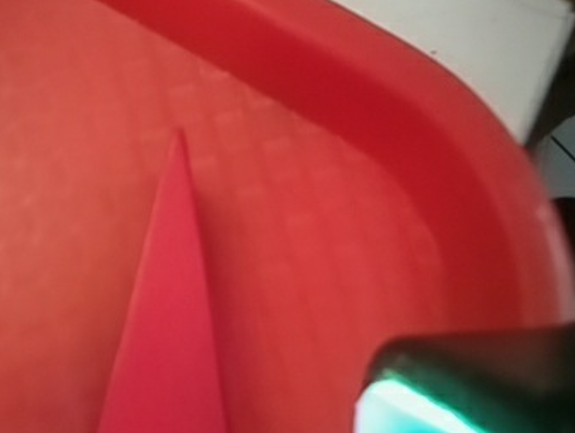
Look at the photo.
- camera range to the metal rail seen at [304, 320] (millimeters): Not found
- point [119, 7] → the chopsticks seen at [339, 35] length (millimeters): No chopsticks in view
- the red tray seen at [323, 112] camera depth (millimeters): 122
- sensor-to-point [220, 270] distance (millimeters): 114
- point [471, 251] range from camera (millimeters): 122
